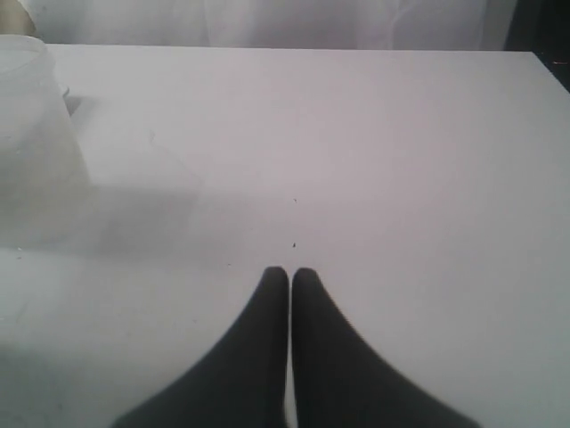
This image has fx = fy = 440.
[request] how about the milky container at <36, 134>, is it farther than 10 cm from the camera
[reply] Yes
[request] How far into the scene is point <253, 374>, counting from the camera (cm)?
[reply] 6.9 cm from the camera.
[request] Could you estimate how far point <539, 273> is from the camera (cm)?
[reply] Looks like 28.3 cm.
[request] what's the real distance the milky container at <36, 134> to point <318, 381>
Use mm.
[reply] 298 mm
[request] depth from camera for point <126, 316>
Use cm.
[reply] I'd estimate 26.5 cm.
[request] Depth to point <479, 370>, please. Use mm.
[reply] It's 230 mm away.
